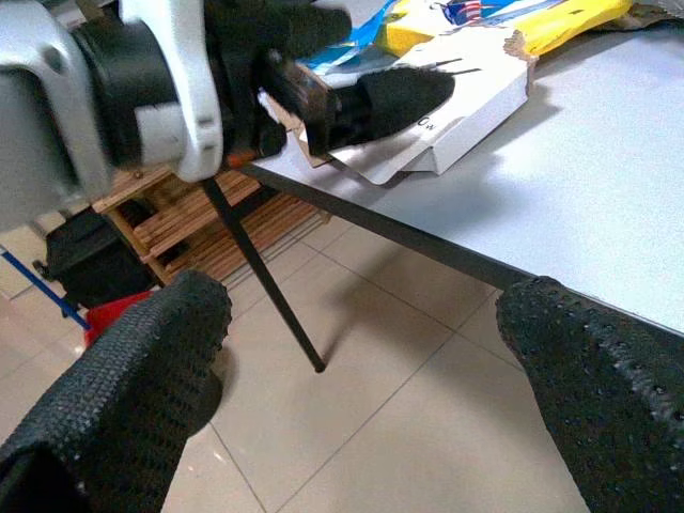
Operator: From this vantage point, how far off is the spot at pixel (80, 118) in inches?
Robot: 4.9 in
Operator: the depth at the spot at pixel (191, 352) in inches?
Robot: 3.2 in
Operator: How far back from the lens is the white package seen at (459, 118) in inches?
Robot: 8.4 in
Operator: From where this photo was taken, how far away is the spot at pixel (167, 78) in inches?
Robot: 5.3 in
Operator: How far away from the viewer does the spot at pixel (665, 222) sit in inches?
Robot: 6.0 in
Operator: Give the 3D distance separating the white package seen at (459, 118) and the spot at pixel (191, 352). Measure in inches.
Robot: 7.1 in
